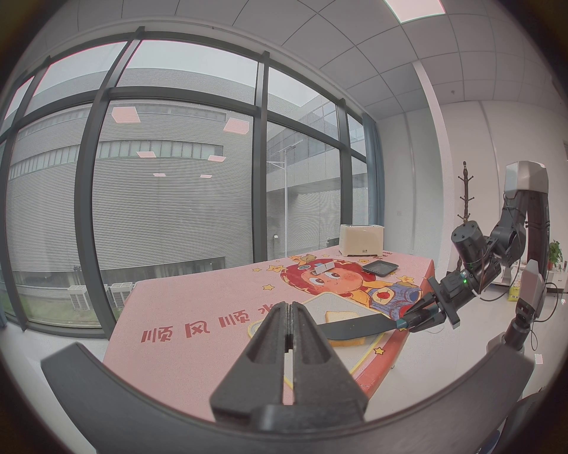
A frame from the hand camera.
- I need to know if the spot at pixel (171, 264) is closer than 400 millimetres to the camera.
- No.
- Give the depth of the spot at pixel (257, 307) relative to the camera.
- I'd say 345 millimetres.
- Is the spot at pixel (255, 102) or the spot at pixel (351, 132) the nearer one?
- The spot at pixel (255, 102), it seems.
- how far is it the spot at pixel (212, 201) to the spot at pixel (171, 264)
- About 602 millimetres apart.
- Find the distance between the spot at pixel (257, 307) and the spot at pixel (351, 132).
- Approximately 2990 millimetres.
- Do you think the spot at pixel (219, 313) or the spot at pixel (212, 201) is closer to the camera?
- The spot at pixel (219, 313) is closest.
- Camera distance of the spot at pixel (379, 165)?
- Around 2463 millimetres.
